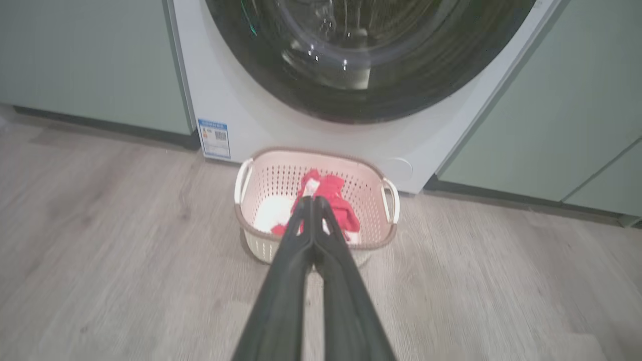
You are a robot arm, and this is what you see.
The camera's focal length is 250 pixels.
Along the viewing direction, how far away is pixel (57, 28)?
A: 72.0 cm
B: 188.1 cm
C: 44.5 cm
D: 116.4 cm
C

whats closer to the camera pixel (127, 221) or pixel (106, 26)
A: pixel (106, 26)
B: pixel (127, 221)
A

Give me the difference in range between pixel (103, 148) and pixel (182, 238), the first being farther.
A: 2.9 cm
B: 1.4 cm
C: 6.2 cm
D: 13.1 cm
D

How much farther into the scene does pixel (69, 208) lie than pixel (298, 18)?
A: 4.6 cm
B: 3.0 cm
C: 6.8 cm
D: 10.3 cm
D

